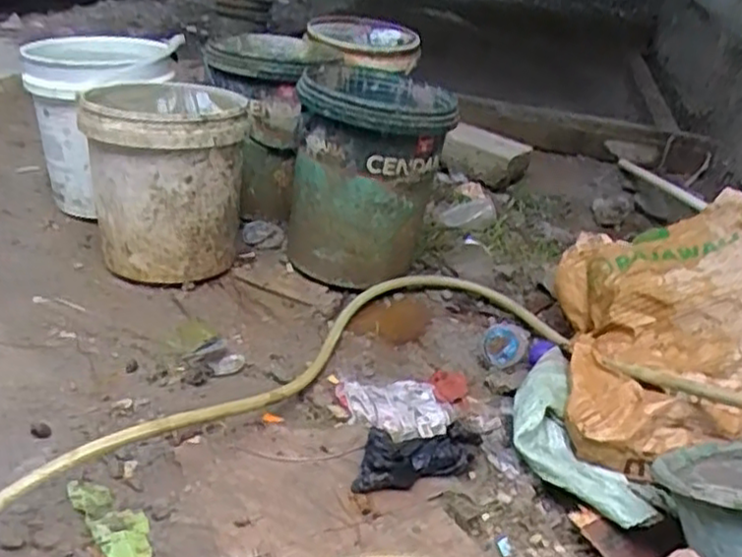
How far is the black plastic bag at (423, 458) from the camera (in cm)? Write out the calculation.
Edge pixels: (361, 462), (474, 457)
Physical size ≈ 16.0 cm
Size in pixels = √((474 − 361)² + (462 − 457)²) = 113 px
Focal length ≈ 720 px
Distance from the camera = focal length × physical size / size in pixels = 720 × 16.0 / 113 = 101.9 cm
